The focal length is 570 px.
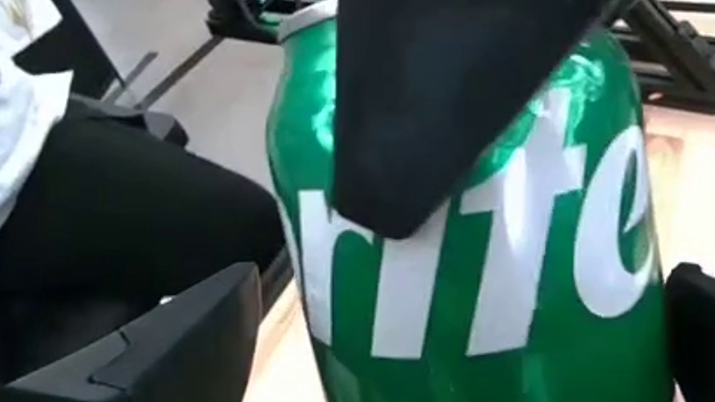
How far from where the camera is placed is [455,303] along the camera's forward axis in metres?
0.075

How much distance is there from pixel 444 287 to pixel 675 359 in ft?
0.163

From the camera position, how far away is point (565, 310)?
0.075 metres

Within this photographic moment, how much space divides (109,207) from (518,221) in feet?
1.709

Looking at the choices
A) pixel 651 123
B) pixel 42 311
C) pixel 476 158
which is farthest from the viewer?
pixel 42 311

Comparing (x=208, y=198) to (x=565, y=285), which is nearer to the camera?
(x=565, y=285)

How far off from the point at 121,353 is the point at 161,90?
78.26 inches

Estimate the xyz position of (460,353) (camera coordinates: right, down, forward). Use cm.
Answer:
(1.4, 2.1, 7.7)

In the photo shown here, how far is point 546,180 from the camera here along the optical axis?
0.236 ft

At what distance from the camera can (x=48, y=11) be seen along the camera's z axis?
92.2cm

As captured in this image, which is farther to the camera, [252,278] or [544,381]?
[252,278]

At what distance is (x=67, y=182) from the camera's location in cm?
51.0

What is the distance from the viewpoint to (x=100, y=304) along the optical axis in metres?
0.561

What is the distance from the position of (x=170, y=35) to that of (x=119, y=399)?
7.582ft

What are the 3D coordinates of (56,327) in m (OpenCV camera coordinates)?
(-0.267, 0.113, 0.532)

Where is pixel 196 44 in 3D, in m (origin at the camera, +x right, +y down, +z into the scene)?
(-0.574, -0.564, 2.094)

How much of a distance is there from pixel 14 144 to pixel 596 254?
0.491m

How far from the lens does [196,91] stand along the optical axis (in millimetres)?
1913

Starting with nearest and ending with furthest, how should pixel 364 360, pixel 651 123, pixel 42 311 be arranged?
pixel 364 360 → pixel 651 123 → pixel 42 311

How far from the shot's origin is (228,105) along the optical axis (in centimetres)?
181.7

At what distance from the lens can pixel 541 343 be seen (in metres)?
0.075

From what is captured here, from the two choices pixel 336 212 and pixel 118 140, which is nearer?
pixel 336 212

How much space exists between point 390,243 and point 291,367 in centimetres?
28.8
